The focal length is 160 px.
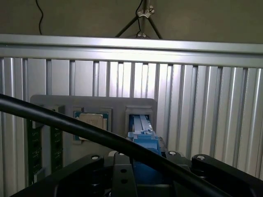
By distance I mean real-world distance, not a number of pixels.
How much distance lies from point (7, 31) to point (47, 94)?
118.4 cm

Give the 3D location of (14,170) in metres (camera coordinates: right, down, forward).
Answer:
(-0.207, 0.124, 0.283)

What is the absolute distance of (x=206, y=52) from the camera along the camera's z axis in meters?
0.26

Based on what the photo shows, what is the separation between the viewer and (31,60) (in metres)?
0.27

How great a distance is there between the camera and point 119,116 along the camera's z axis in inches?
10.15

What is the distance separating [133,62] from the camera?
0.26 m

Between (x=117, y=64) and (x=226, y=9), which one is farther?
(x=226, y=9)

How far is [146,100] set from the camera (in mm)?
261

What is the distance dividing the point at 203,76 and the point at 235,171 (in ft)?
0.66

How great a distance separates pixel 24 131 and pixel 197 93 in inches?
11.85

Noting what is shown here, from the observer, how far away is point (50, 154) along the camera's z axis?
252mm

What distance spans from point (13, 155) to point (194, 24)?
3.973ft

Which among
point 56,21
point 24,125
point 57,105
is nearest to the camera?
point 57,105

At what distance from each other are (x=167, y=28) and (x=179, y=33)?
8.8cm

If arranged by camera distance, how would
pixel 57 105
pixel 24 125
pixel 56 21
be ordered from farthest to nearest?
pixel 56 21 > pixel 24 125 > pixel 57 105

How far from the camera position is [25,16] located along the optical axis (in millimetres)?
1087

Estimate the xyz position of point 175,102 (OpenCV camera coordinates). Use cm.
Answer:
(7.3, 0.4, 26.6)

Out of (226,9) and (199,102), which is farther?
(226,9)

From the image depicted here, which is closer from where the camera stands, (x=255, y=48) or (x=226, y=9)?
(x=255, y=48)

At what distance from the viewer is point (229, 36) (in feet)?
3.59

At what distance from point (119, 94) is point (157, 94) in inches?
2.46

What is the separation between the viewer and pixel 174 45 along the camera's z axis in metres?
0.26

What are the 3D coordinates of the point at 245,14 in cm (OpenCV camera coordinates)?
(78.0, -58.7, 109.3)
